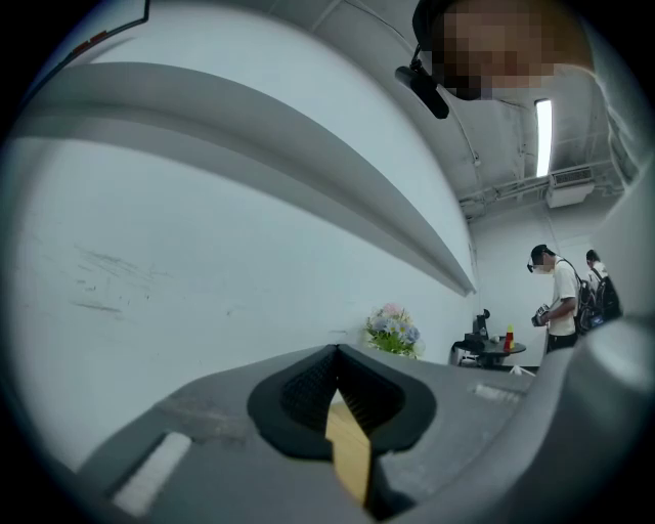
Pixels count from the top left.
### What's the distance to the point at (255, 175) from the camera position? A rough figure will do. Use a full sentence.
The distance between the lens and the point at (255, 175) is 0.35 m.

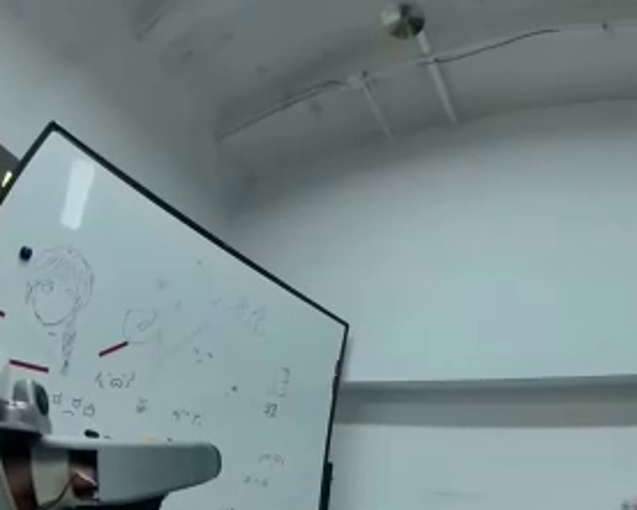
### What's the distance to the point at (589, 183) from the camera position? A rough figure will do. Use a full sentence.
The distance between the lens and the point at (589, 183) is 1.23 m.

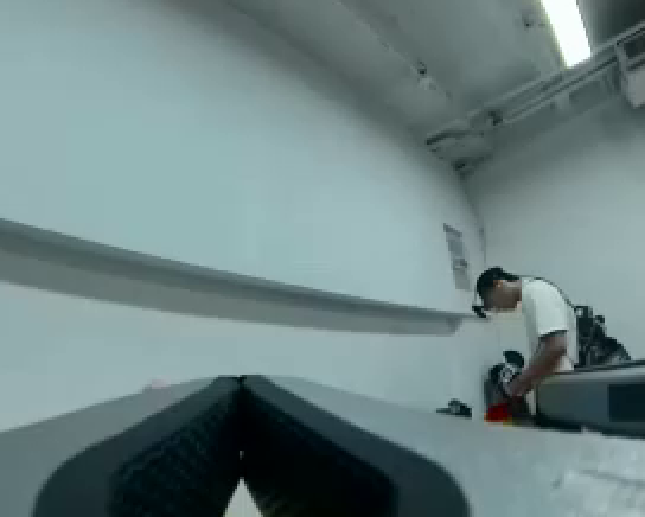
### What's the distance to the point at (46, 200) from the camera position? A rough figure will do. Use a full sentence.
The distance between the lens and the point at (46, 200) is 0.83 m.

